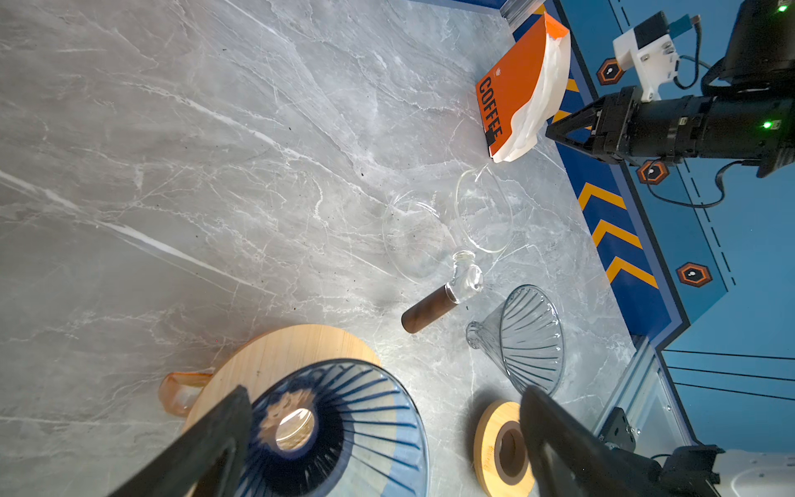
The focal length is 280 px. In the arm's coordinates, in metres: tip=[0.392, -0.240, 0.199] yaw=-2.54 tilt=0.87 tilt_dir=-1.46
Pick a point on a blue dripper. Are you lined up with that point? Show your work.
Blue dripper: pixel (365, 413)
Going straight down, the gripper lands at: (335, 381)
Offset right in the picture ≈ 0.023 m
Offset up in the picture ≈ -0.018 m
Picture right, in the arm's axes = (cos(yaw), sin(yaw)) = (cos(-2.54), sin(-2.54)) = (-0.824, -0.566)
Picture up, in the arm's axes = (-sin(yaw), cos(yaw)) = (0.566, -0.824)
Move = offset right × picture right + offset up × picture up = 0.023 × (-0.824, -0.566) + (-0.018) × (0.566, -0.824) = (-0.029, 0.002) m
Goal = tip + move = (0.392, -0.240) + (-0.029, 0.002) = (0.363, -0.238) m
Distance to move = √((-0.029)² + 0.002²) = 0.029 m
Lined up (within 0.02 m)? 0.029 ≥ 0.02, so no
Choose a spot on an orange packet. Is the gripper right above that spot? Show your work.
Orange packet: pixel (512, 95)
Going straight down, the gripper lands at: (335, 381)
Offset right in the picture ≈ 0.281 m
Offset up in the picture ≈ 0.333 m
Picture right, in the arm's axes = (cos(yaw), sin(yaw)) = (cos(-2.54), sin(-2.54)) = (-0.824, -0.566)
Picture up, in the arm's axes = (-sin(yaw), cos(yaw)) = (0.566, -0.824)
Move = offset right × picture right + offset up × picture up = 0.281 × (-0.824, -0.566) + 0.333 × (0.566, -0.824) = (-0.043, -0.433) m
Goal = tip + move = (0.392, -0.240) + (-0.043, -0.433) = (0.349, -0.673) m
Distance to move = √((-0.043)² + (-0.433)²) = 0.435 m
Lined up (within 0.02 m)? 0.435 ≥ 0.02, so no
